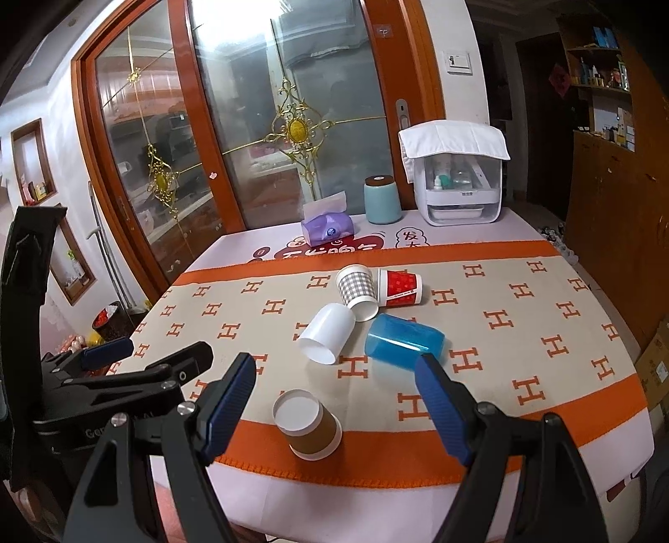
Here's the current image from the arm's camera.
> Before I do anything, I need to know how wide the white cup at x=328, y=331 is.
6.2 cm
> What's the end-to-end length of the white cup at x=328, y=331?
10.3 cm
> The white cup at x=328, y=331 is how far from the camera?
37.6 cm
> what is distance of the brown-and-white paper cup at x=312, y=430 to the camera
23.6 cm
